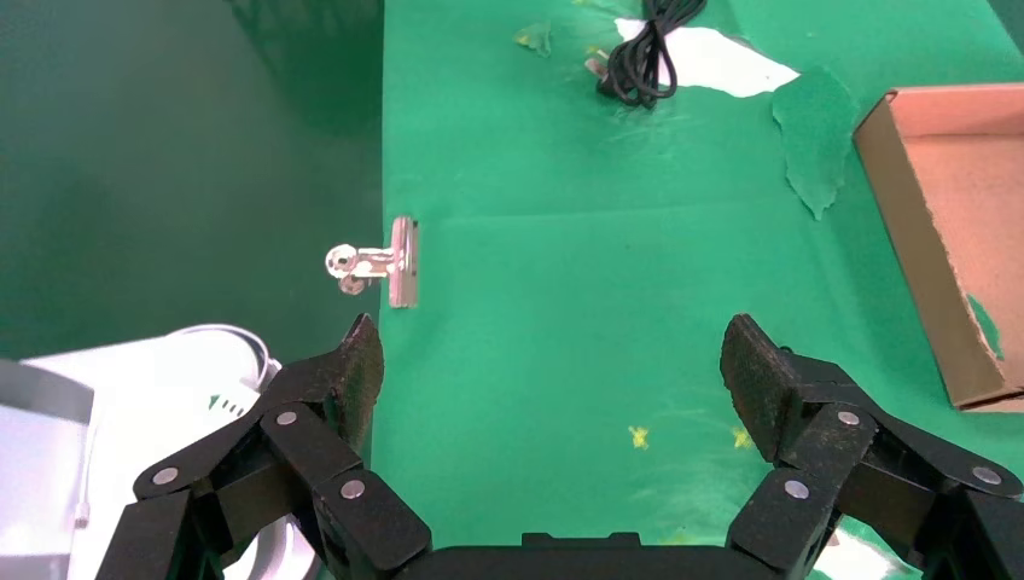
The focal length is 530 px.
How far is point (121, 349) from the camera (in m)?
0.35
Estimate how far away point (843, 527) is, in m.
0.32
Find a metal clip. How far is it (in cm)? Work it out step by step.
Position in the image: (356, 265)
Edge pixels: (326, 262), (417, 262)
Apparent size = 417 − 326 = 91 px
Real size ≈ 6.7 cm
Distance from the camera = focal length × real size / apparent size = 530 × 6.7 / 91 = 39.0 cm
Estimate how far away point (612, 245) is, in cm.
40.1
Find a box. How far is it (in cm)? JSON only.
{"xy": [940, 135], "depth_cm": 44.0}
